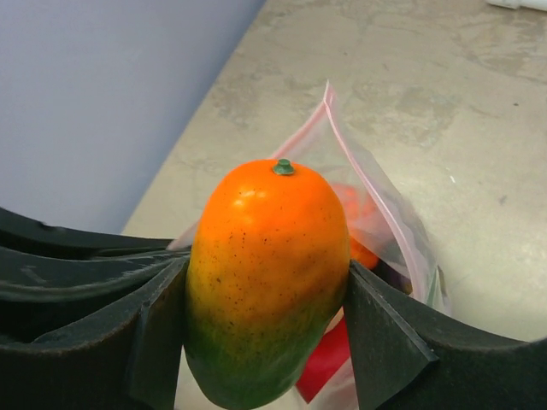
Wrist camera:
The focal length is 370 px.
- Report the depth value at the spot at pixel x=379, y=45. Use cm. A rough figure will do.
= 53
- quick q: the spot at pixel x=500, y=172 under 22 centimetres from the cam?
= No
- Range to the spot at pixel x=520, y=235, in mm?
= 360
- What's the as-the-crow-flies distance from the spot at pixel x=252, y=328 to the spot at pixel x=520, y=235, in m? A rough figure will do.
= 0.35
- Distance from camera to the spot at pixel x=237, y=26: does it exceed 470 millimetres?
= Yes
